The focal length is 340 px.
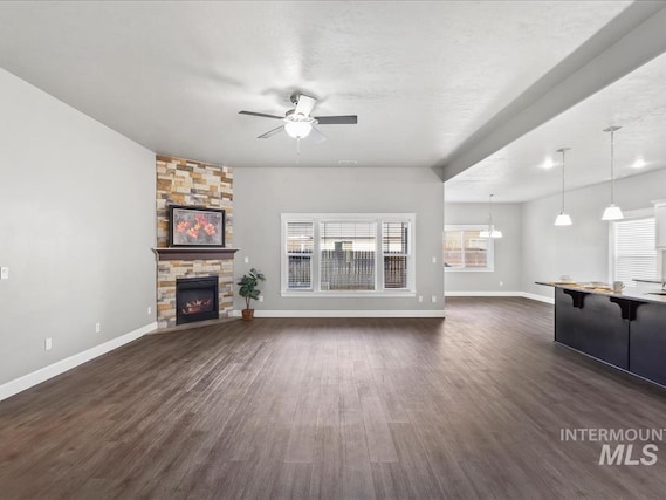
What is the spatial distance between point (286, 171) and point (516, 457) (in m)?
6.09

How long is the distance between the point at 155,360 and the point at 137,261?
185 cm

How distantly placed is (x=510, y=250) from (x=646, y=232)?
379 centimetres

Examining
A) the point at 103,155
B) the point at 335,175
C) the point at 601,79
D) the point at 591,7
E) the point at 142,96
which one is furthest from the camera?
the point at 335,175

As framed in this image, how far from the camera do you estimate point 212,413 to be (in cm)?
293

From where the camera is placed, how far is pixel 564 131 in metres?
4.09

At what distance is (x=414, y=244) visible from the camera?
281 inches

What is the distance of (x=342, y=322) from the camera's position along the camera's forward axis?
259 inches

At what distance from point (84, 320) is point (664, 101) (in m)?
6.88

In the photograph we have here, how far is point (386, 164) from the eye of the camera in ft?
22.3

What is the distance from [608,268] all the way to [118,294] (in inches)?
373

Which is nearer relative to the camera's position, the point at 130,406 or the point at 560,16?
the point at 560,16

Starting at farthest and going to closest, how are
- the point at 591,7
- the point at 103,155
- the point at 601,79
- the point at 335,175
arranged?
the point at 335,175
the point at 103,155
the point at 601,79
the point at 591,7

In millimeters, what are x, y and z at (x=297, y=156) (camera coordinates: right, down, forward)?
(-645, -1711, 6181)

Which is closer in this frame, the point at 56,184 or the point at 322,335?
the point at 56,184

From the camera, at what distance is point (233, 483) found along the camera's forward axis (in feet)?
6.77

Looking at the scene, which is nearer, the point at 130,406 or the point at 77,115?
the point at 130,406

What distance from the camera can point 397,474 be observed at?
84.4 inches

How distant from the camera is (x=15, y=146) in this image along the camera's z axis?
3336 millimetres

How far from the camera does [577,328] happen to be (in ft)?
15.8

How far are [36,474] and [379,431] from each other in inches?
90.5

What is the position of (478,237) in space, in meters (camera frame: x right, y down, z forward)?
(4.47, -0.40, 10.49)

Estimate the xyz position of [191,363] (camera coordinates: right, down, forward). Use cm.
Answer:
(-178, 142, 423)
